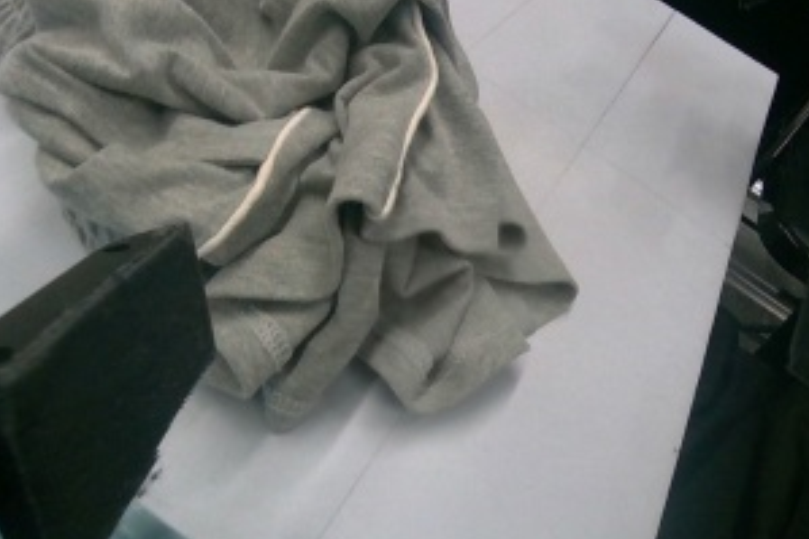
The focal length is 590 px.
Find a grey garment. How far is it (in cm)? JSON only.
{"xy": [244, 104], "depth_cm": 19.8}
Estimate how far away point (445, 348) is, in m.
0.213
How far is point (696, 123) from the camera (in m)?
0.415
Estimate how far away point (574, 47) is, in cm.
41.3
